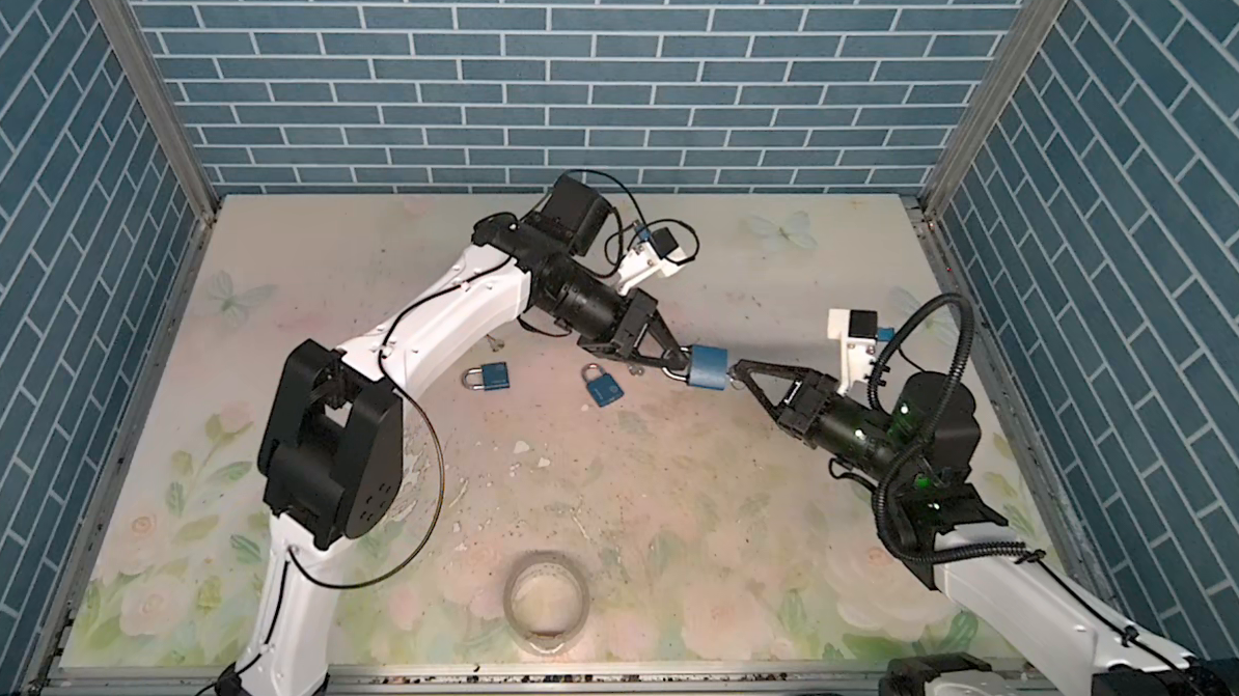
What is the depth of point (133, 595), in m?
0.85
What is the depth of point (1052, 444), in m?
1.00
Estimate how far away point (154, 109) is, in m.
1.11
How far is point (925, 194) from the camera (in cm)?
126.7
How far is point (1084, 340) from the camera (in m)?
0.93
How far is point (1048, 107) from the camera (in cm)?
100.9
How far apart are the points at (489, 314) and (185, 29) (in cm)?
69.0
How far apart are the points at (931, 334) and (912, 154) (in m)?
0.30
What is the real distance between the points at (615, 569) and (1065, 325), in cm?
65.0
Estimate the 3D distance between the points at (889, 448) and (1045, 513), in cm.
39.3
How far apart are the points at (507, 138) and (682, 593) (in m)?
0.68
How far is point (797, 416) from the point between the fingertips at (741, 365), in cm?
10.3
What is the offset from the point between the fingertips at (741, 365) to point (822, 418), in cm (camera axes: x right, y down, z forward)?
5.8, 4.1, -7.7
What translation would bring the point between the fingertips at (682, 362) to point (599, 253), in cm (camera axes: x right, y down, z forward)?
-8.9, -11.5, -1.4
